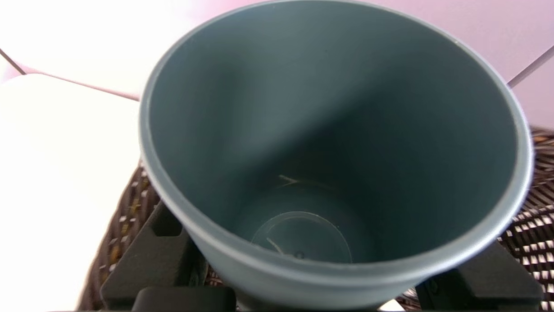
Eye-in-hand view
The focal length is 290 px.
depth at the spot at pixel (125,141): 27.8cm.
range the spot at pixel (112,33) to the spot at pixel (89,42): 3.3cm.
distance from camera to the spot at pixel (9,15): 23.6cm.
